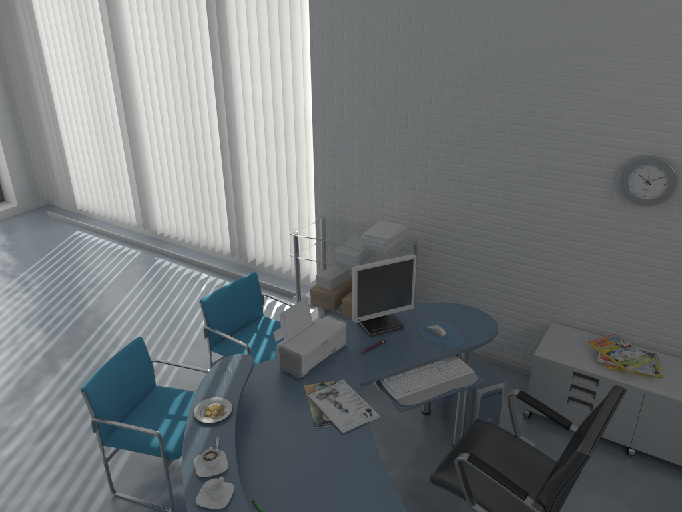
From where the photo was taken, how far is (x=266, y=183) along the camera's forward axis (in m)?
5.02

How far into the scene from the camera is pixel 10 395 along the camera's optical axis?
3977 millimetres

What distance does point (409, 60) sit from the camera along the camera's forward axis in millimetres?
3769

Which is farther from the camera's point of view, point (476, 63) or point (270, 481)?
point (476, 63)

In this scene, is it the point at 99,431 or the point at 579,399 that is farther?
the point at 579,399

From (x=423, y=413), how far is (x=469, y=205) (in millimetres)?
1387

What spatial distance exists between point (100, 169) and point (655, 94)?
5163 mm

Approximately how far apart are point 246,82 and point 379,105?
126cm

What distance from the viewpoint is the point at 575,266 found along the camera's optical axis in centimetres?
368

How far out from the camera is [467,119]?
146 inches

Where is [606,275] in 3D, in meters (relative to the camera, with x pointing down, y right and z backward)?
(0.12, 1.62, -3.60)

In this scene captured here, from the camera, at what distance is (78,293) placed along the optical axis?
5.23 metres

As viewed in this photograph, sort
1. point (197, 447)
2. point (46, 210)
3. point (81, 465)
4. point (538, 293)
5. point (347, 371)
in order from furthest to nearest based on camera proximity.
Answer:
point (46, 210)
point (538, 293)
point (81, 465)
point (347, 371)
point (197, 447)

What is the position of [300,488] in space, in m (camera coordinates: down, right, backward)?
(0.90, -0.16, -2.29)

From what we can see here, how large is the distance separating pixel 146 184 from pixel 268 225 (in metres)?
1.51

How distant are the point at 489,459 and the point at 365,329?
916 mm

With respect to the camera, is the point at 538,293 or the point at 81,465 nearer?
the point at 81,465

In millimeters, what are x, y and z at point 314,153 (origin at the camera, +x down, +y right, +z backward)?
(-773, -204, -4468)

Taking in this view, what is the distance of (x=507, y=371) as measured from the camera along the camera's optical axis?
417 centimetres

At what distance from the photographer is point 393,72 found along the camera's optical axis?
386cm

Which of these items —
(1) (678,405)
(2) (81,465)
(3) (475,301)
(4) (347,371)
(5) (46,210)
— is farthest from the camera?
(5) (46,210)

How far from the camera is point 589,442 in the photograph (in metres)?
2.24

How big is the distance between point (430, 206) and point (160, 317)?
2402 mm
